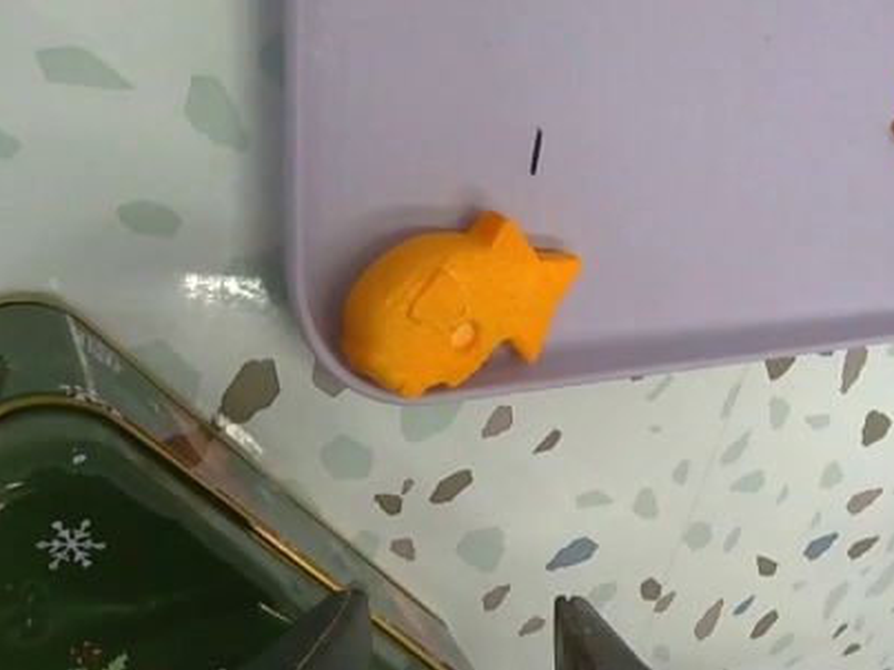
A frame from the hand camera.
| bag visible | False. |
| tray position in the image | [715, 61] |
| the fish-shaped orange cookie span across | 3.5 cm. |
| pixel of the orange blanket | Not in view. |
